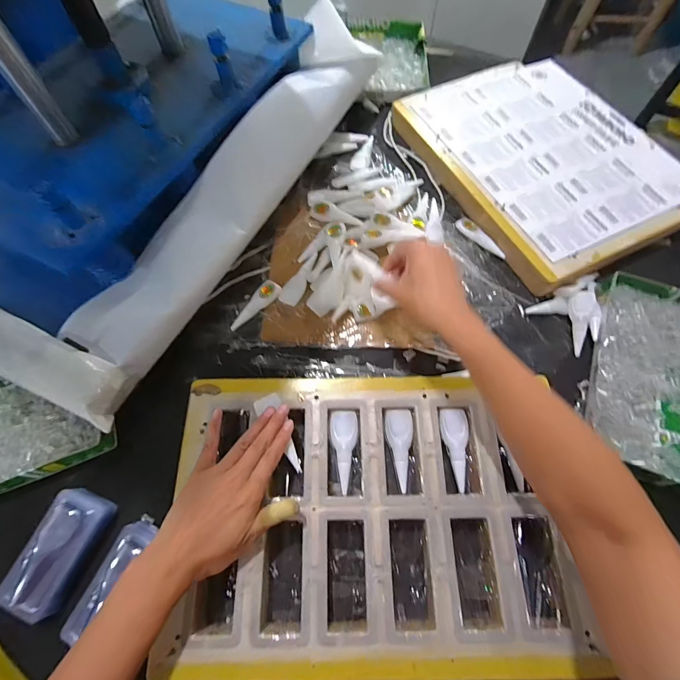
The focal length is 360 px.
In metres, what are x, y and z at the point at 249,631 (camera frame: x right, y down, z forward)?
(-0.083, 0.265, 0.330)

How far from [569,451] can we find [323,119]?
1.804ft

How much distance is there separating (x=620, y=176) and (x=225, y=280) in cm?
61.3

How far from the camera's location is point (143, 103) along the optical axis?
1.248 ft

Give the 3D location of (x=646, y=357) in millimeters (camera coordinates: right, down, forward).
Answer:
(392, 22, 463)

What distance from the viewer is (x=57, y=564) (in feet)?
1.172

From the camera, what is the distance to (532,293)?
508mm

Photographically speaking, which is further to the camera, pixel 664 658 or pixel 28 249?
pixel 28 249

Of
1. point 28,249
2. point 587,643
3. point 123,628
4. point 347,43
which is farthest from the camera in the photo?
point 347,43

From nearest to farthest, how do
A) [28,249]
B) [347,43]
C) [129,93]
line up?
1. [28,249]
2. [129,93]
3. [347,43]

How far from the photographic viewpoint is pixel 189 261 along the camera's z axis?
443 millimetres

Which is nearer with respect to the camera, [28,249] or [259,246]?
[28,249]

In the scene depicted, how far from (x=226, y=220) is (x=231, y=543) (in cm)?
36.7

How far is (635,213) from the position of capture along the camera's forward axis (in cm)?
52.0

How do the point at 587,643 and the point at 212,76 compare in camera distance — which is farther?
the point at 212,76

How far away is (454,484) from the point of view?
15.15 inches

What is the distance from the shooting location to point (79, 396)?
1.245 feet

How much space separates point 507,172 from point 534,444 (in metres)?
0.434

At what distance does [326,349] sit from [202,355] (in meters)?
0.161

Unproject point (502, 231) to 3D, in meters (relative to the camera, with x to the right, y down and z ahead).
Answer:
(0.233, -0.156, 0.520)

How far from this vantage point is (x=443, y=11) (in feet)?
6.260

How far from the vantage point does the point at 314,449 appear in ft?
1.294

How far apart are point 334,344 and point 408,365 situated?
101mm
